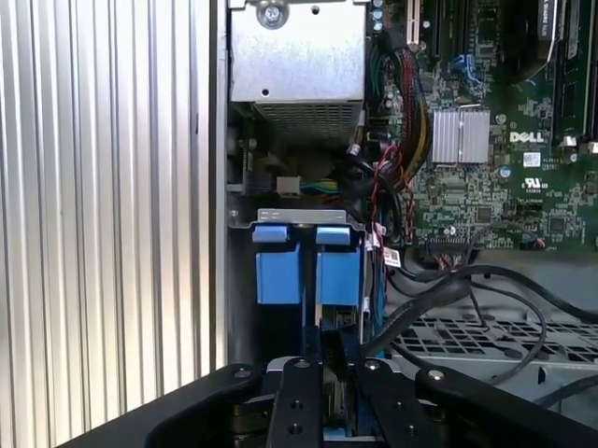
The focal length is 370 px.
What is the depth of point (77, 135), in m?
0.357
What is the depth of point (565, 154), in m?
0.297
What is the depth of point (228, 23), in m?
0.172
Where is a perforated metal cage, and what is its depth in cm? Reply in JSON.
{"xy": [486, 337], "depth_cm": 27.4}
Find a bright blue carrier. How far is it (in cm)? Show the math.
Position in the image: (281, 273)
Opposite edges: (275, 226), (280, 303)
Size in the image = √((280 − 275)² + (303 − 226)²) = 77 px
Actual size ≈ 3.9 cm
Depth = focal length × actual size / size in the image = 370 × 3.9 / 77 = 18.7 cm
